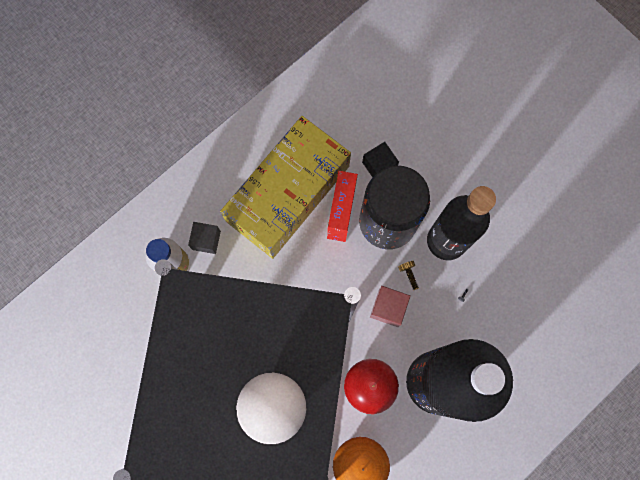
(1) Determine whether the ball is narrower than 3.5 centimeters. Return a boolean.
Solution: False
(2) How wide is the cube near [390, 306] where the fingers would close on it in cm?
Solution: ~4.4 centimeters
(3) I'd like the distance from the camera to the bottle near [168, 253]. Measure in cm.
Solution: ~92.2 centimeters
